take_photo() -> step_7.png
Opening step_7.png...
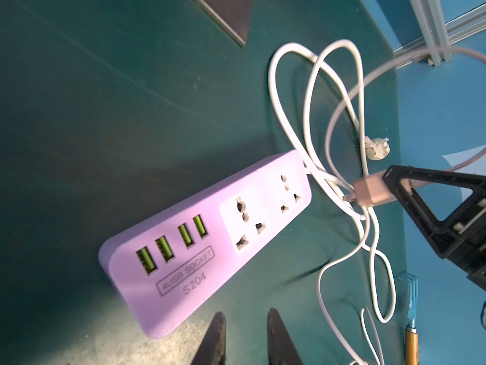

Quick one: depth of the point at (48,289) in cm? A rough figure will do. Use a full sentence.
Along the camera's viewing axis, the point at (48,289) is 9 centimetres out.
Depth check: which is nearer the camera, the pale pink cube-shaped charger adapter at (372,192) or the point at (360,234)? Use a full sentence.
Between the pale pink cube-shaped charger adapter at (372,192) and the point at (360,234), the lens is nearest to the pale pink cube-shaped charger adapter at (372,192).
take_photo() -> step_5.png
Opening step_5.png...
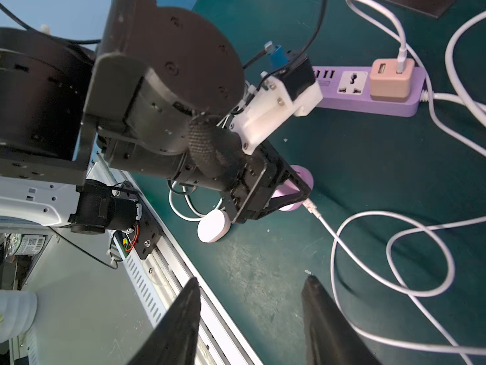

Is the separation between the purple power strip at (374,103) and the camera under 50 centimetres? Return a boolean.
True
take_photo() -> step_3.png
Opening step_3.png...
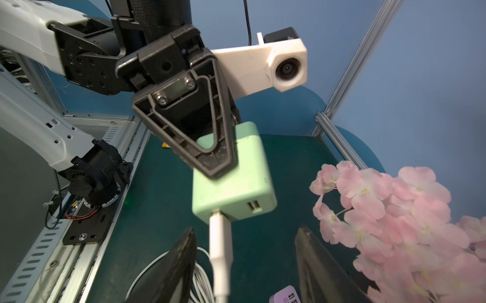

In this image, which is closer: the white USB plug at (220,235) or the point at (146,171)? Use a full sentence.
Between the white USB plug at (220,235) and the point at (146,171), the one closer to the camera is the white USB plug at (220,235).
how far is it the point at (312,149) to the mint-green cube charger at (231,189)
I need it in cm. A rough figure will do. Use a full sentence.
The real-world distance between the point at (312,149) and the mint-green cube charger at (231,189) is approximately 71 centimetres.
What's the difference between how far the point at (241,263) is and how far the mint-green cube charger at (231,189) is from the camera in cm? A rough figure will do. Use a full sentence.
The offset in depth of the point at (241,263) relative to the mint-green cube charger at (231,189) is 30 centimetres.
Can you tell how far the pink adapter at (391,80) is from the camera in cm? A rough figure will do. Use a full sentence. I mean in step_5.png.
The estimated depth of the pink adapter at (391,80) from the camera is 25 centimetres.
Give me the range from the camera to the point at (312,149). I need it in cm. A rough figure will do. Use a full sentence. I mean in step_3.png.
Relative to the camera, the point at (312,149) sits at a depth of 72 centimetres.
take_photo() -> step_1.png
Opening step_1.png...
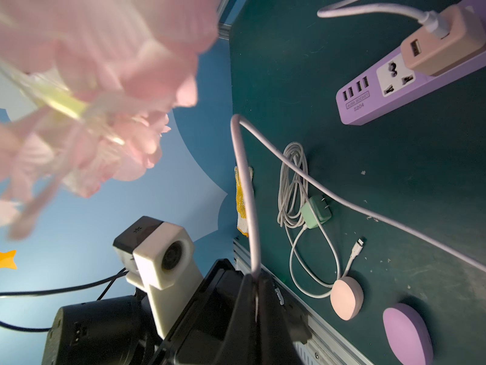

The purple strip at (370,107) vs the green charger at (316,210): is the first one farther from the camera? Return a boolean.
False
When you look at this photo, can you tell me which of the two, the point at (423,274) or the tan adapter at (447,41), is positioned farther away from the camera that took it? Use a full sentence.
Of the point at (423,274) and the tan adapter at (447,41), the more distant from the viewpoint is the point at (423,274).
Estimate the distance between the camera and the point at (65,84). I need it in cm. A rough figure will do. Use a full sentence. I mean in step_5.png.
Measured from the camera, the point at (65,84) is 12 centimetres away.
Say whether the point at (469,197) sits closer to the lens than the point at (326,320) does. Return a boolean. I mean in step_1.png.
True
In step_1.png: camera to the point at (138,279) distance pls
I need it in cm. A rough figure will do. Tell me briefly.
The depth of the point at (138,279) is 16 centimetres.
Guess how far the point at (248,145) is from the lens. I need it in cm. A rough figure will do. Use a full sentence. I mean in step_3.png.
The distance from the camera to the point at (248,145) is 10 centimetres.
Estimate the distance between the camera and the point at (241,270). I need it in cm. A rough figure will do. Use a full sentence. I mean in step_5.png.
The point at (241,270) appears at a camera distance of 36 centimetres.
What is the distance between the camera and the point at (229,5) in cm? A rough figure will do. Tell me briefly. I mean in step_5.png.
The point at (229,5) sits 54 centimetres from the camera.
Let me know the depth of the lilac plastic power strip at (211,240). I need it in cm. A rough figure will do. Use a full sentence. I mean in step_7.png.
The range from the camera to the lilac plastic power strip at (211,240) is 12 centimetres.
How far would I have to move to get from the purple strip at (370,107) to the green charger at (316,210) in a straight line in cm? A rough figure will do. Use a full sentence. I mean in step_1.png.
The Euclidean distance from the purple strip at (370,107) to the green charger at (316,210) measures 17 centimetres.
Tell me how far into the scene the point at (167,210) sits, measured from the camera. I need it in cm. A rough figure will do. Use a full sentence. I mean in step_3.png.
Looking through the camera, the point at (167,210) is about 43 centimetres away.
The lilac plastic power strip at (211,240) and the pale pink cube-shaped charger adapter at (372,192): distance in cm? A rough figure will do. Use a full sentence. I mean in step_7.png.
Taking depth into account, the lilac plastic power strip at (211,240) and the pale pink cube-shaped charger adapter at (372,192) are 18 centimetres apart.
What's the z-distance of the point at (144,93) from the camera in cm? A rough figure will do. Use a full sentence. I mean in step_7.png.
The estimated depth of the point at (144,93) from the camera is 13 centimetres.
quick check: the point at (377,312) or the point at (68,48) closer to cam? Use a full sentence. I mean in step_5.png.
Of the point at (377,312) and the point at (68,48), the camera is closer to the point at (68,48).
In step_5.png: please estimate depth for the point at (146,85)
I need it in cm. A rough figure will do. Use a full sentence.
Along the camera's viewing axis, the point at (146,85) is 10 centimetres out.
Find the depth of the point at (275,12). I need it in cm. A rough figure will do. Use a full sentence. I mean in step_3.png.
The point at (275,12) has a depth from the camera of 51 centimetres.
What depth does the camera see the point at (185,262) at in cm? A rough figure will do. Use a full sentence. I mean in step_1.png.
The camera is separated from the point at (185,262) by 16 centimetres.
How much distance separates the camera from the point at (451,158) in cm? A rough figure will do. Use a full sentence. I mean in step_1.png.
The camera sees the point at (451,158) at a depth of 20 centimetres.
